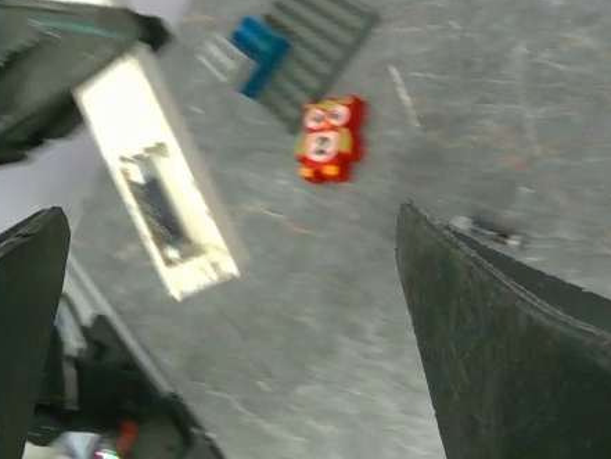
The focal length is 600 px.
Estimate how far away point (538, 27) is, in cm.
40.7
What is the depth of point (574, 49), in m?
0.39
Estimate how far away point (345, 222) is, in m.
0.46
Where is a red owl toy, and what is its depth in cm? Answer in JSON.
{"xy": [330, 149], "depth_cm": 47.7}
